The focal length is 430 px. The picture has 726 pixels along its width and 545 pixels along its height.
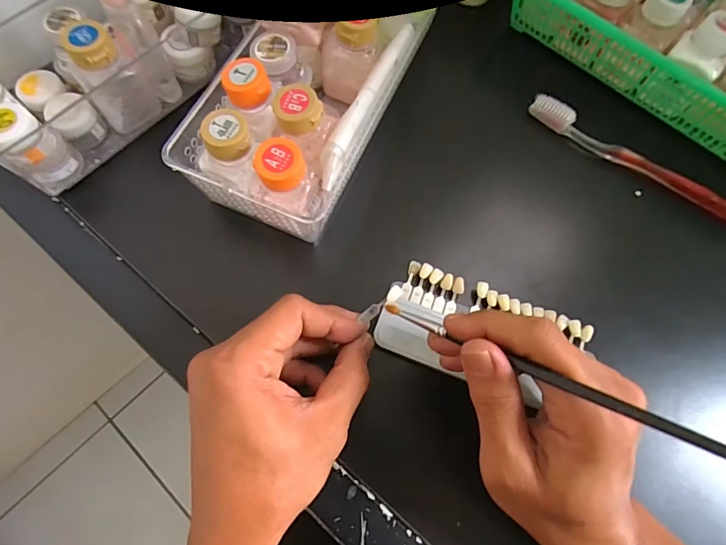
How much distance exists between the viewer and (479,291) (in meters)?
0.310

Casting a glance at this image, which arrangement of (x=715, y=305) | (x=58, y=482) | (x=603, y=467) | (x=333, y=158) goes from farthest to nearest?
(x=58, y=482)
(x=715, y=305)
(x=333, y=158)
(x=603, y=467)

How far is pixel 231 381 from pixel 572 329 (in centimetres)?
22.9

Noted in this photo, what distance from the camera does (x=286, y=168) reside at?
0.859 feet

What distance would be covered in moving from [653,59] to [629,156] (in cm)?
7.3

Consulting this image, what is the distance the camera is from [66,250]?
30.9 centimetres

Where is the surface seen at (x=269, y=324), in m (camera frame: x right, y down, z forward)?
(-0.049, 0.027, 0.227)

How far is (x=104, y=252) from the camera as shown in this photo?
31.1cm

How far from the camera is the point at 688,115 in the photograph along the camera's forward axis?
35.4 centimetres

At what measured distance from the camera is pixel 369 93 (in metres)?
0.297

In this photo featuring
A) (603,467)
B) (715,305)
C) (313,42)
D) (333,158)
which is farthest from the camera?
(715,305)

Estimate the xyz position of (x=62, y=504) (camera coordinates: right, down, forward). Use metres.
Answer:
(-0.614, 0.474, 0.888)

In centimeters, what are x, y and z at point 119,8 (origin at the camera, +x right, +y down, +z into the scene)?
(-16.0, -17.3, 28.6)

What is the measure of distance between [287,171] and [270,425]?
14.4 centimetres

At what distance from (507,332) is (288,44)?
0.244 metres

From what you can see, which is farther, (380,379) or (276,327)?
(380,379)

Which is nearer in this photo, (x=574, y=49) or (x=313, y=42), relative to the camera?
(x=313, y=42)

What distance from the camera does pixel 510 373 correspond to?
0.203 m

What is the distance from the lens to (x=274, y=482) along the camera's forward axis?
8.25 inches

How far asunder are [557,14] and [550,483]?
363 millimetres

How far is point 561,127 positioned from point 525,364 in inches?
9.76

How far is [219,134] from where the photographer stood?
268 mm

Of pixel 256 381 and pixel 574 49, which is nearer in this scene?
pixel 256 381
